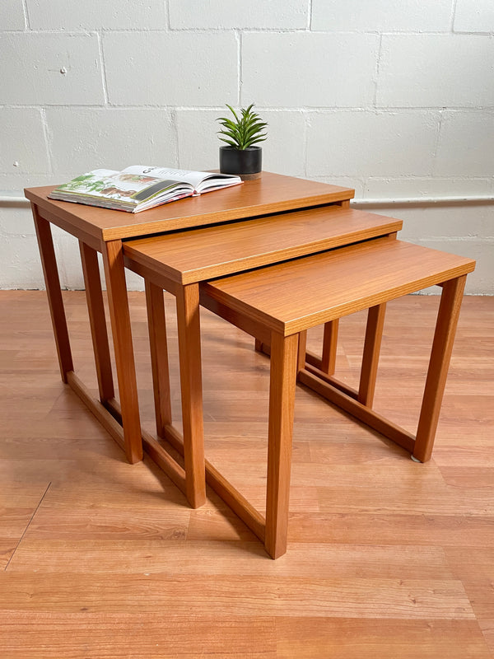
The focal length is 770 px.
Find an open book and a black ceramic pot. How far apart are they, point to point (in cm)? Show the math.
Open book: at (140, 186), depth: about 147.5 cm
Black ceramic pot: at (241, 161), depth: about 168.9 cm
Gap in the image plane: about 21.4 cm
Depth gap = 168.9 - 147.5 = 21.4 cm
Total distance = sqrt(gap in the image plane^2 + depth gap^2) = sqrt(21.4^2 + 21.4^2) = 30.3 cm
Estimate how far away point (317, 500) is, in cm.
140.9
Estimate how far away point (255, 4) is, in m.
2.03
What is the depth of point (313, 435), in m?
1.58
